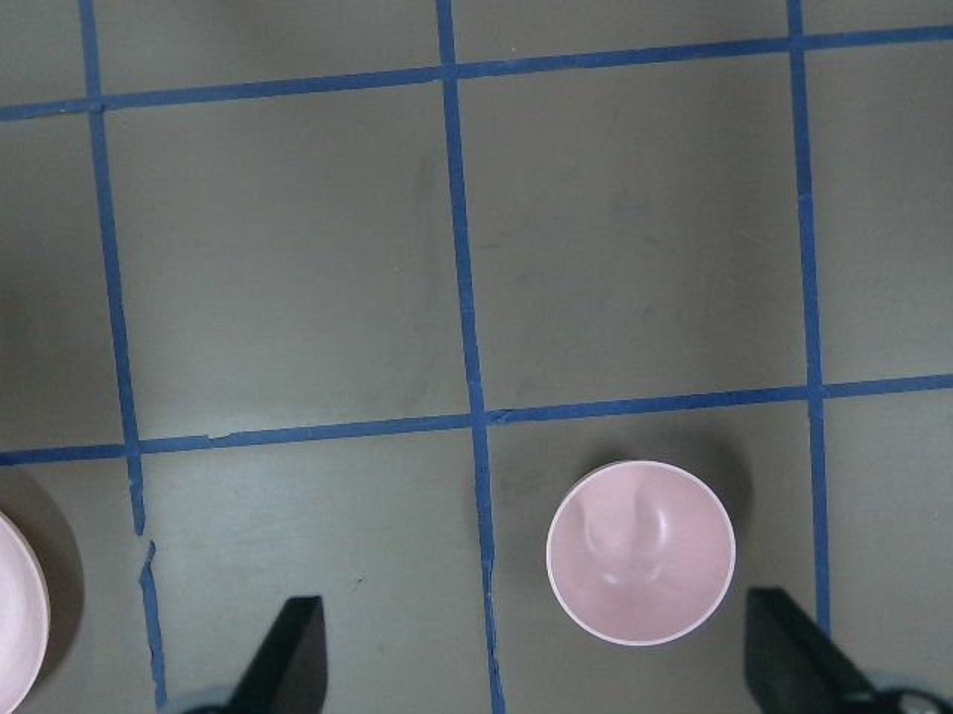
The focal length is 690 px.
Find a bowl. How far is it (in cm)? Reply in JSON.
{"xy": [641, 543], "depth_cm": 48.5}
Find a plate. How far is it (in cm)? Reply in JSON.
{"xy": [24, 598], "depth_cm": 48.5}
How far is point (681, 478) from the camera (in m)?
0.45
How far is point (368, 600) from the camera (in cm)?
49.3
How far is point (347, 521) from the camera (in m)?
0.49
